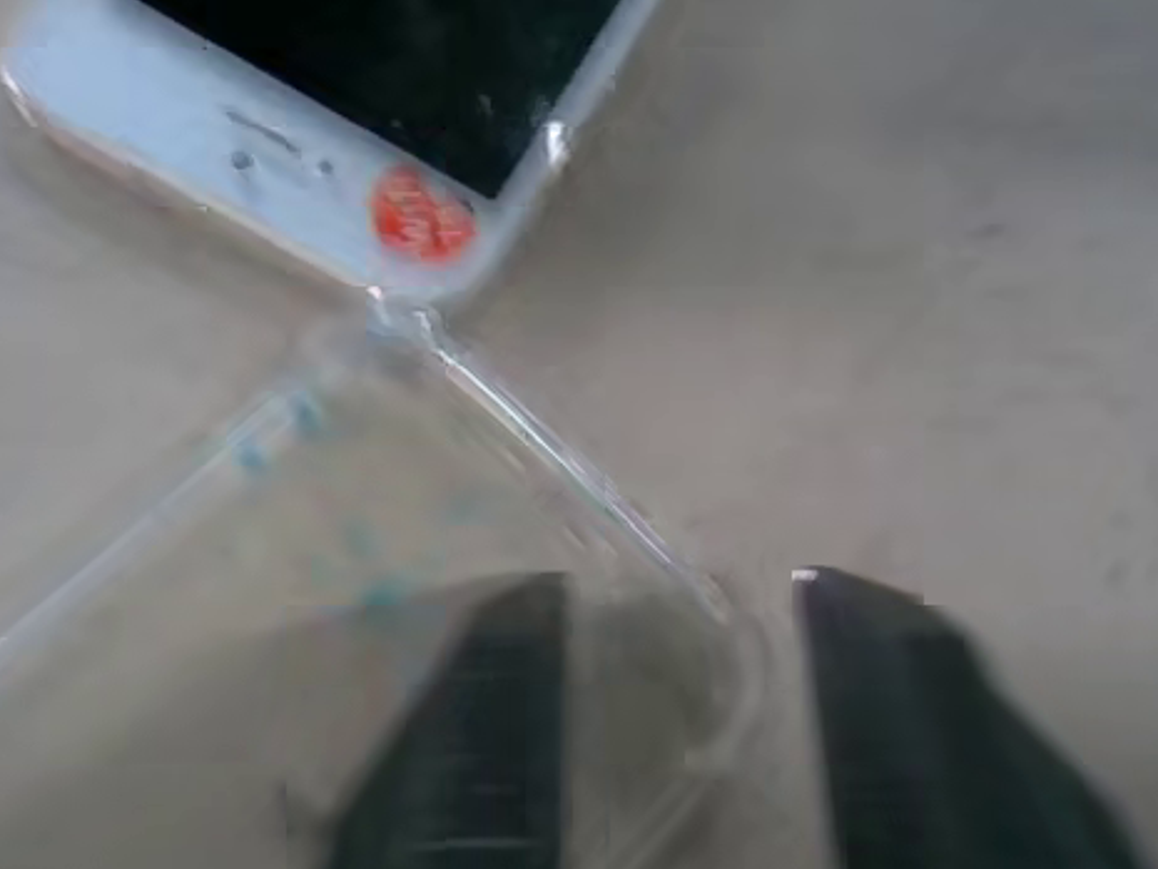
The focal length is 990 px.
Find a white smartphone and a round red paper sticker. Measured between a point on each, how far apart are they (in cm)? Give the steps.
White smartphone: at (382, 118), depth ≈ 10.9 cm
Round red paper sticker: at (424, 227), depth ≈ 10.8 cm
Offset in the image plane ≈ 1.4 cm
Depth offset = 10.9 − 10.8 = 0.1 cm
Distance = √(offset in the image plane² + depth offset²) = √(1.4² + 0.1²) = 1.4 cm
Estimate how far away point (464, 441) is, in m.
0.11
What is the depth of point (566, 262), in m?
0.12
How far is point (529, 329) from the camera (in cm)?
11.2
